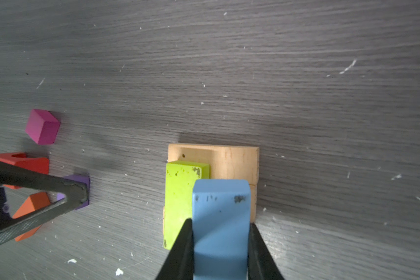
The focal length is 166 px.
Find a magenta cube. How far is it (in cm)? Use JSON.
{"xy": [41, 127], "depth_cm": 19.1}
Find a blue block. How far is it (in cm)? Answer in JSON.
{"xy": [220, 207], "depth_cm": 8.0}
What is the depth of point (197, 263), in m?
0.08
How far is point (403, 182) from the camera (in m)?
0.10
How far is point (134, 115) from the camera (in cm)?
16.8
